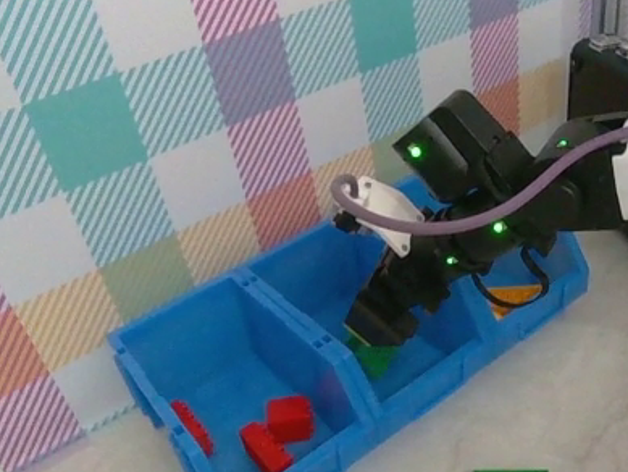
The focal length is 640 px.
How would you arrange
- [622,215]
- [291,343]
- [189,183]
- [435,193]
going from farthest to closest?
[189,183] → [291,343] → [435,193] → [622,215]

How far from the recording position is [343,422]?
58.7 centimetres

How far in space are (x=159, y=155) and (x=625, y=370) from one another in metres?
0.519

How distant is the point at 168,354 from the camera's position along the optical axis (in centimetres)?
67.4

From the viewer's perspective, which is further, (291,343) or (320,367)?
(291,343)

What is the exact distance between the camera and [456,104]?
18.02 inches

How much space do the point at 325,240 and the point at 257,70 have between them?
20.3cm

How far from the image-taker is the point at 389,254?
1.770 ft

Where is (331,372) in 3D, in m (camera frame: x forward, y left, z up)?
(0.560, -0.016, -0.122)

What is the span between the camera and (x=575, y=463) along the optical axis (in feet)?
1.790

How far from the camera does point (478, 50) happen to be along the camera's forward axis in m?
0.828

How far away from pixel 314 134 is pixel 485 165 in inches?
12.50

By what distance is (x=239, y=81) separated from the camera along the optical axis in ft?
2.183

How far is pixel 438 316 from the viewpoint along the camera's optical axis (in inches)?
26.02

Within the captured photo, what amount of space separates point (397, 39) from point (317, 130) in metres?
0.145

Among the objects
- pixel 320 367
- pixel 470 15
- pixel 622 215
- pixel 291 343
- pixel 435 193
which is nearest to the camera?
pixel 622 215

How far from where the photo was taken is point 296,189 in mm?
752

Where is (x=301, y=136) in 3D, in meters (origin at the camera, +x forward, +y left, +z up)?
(0.729, 0.014, 0.112)

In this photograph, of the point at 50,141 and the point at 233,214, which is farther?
the point at 233,214

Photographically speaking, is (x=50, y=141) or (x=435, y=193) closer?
(x=435, y=193)

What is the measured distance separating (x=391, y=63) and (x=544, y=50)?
0.910 ft

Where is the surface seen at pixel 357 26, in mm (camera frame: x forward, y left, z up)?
(717, -49, 233)

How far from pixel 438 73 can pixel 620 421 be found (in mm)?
460
